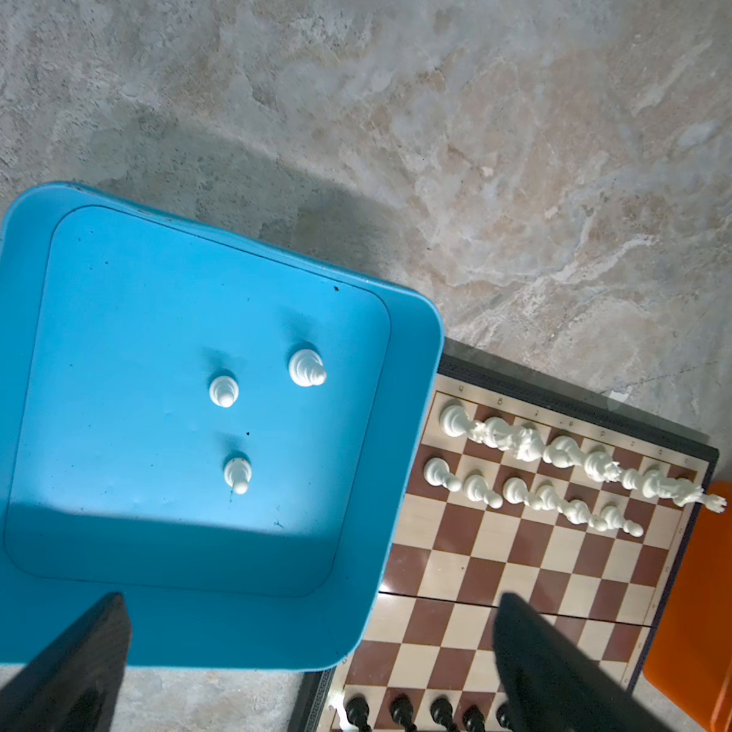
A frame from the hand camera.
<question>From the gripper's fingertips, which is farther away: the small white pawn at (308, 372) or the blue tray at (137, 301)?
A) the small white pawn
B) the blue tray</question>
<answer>B)</answer>
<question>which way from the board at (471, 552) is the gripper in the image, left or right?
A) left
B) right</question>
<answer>A)</answer>
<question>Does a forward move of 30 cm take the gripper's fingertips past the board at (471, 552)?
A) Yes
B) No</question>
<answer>A)</answer>
